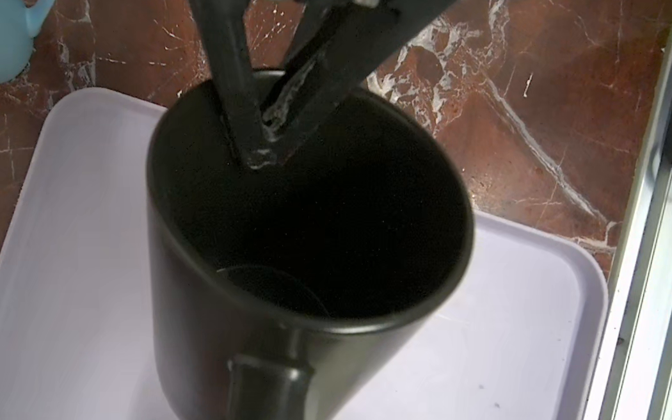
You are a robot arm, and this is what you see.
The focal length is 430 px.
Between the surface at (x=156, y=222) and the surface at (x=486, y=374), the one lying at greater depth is the surface at (x=486, y=374).
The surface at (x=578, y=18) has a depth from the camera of thirty-six centimetres.
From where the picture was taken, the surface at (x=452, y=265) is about eleven centimetres away.
